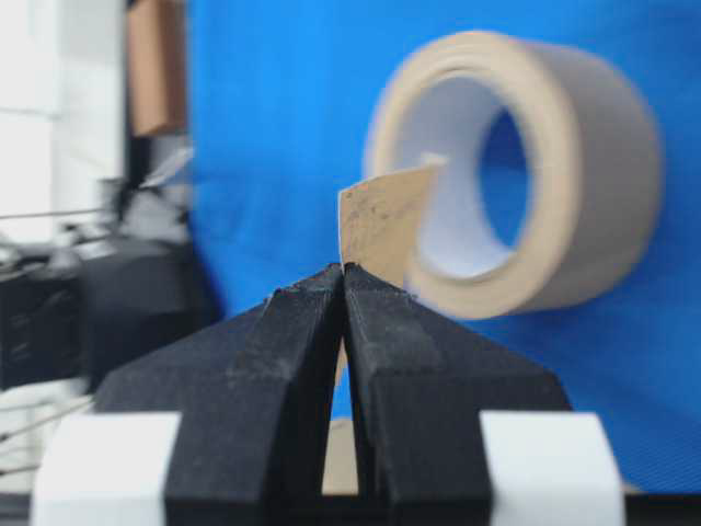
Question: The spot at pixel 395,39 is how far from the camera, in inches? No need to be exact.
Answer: 13

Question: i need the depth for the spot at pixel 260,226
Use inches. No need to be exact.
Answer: 18

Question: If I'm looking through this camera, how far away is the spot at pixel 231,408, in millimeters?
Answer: 69

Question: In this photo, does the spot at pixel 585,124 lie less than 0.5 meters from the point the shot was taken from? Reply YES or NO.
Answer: YES.

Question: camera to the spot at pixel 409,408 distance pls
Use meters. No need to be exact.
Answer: 0.07

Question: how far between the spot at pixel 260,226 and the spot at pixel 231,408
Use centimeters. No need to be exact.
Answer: 38

